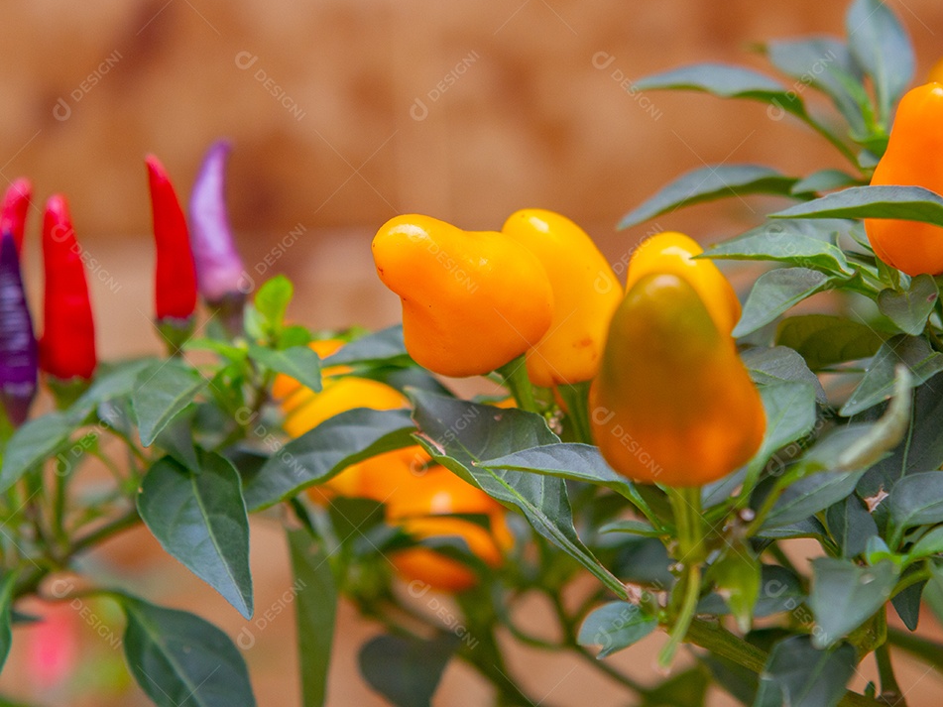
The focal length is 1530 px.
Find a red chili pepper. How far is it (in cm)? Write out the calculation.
Pixel: (64, 299)
Edges: (56, 194), (70, 379)
Size in pixels = sqrt((70 - 56)^2 + (379 - 194)^2) = 186 px
Physical size: about 3.3 cm
Depth = focal length * physical size / size in pixels = 1530 * 3.3 / 186 = 27.1 cm
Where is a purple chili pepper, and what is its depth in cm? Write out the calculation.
Pixel: (215, 238)
Edges: (209, 149), (228, 321)
Size in pixels = sqrt((228 - 209)^2 + (321 - 149)^2) = 173 px
Physical size: about 3.2 cm
Depth = focal length * physical size / size in pixels = 1530 * 3.2 / 173 = 28.3 cm
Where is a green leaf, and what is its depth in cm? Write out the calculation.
Pixel: (506, 487)
Edges: (413, 391), (626, 594)
Size in pixels = sqrt((626 - 413)^2 + (594 - 391)^2) = 294 px
Physical size: about 4.2 cm
Depth = focal length * physical size / size in pixels = 1530 * 4.2 / 294 = 21.9 cm
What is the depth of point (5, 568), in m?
0.267
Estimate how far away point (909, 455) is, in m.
0.213
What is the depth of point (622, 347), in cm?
18.0
